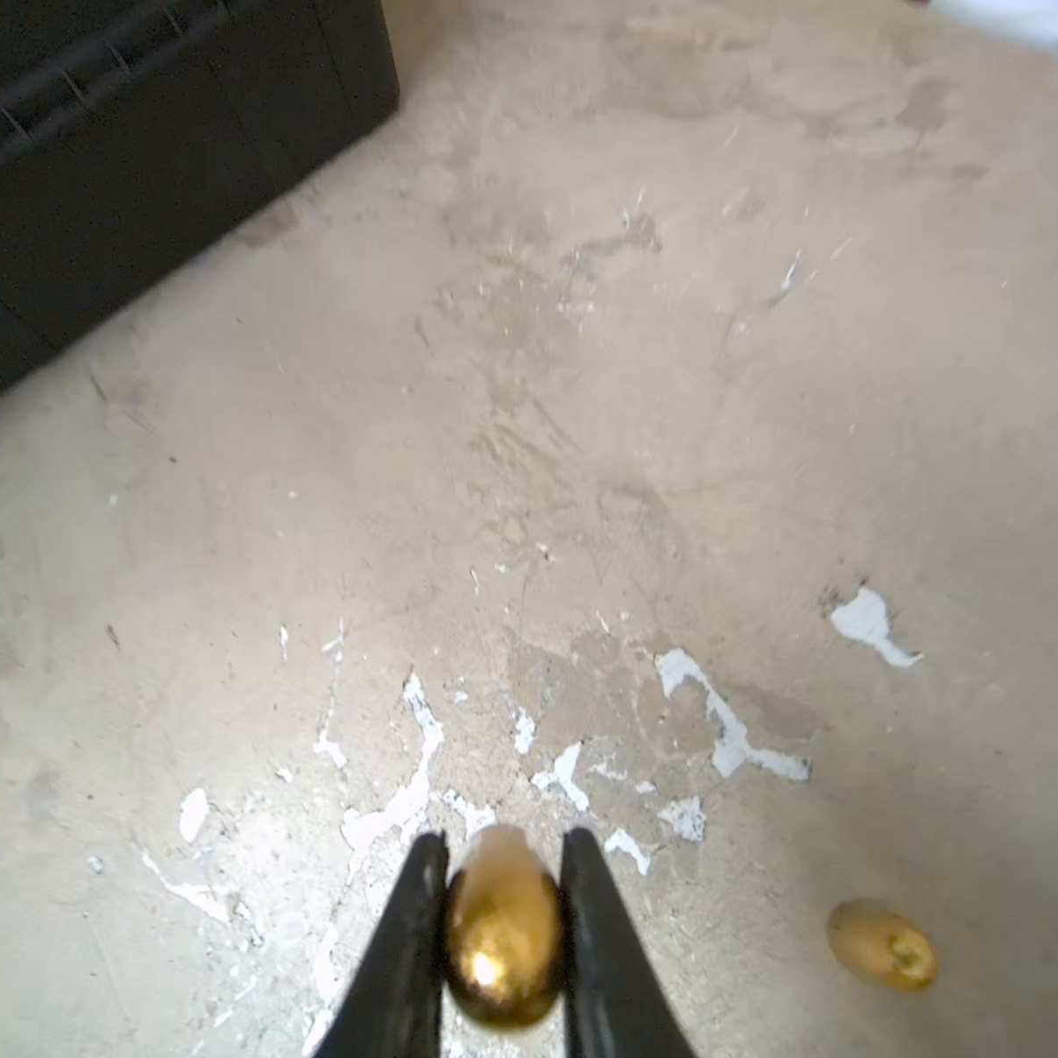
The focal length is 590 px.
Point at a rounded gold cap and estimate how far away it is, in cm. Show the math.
Pixel: (502, 935)
Endpoints: (446, 927), (562, 927)
Size in the image = 562 − 446 = 116 px
True size ≈ 1.5 cm
Distance from the camera = focal length × true size / size in the image = 590 × 1.5 / 116 = 7.6 cm
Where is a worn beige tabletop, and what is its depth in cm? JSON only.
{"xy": [660, 413], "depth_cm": 28.1}
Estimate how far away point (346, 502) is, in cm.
29.1
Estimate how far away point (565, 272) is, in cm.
33.0
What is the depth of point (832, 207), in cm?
31.7
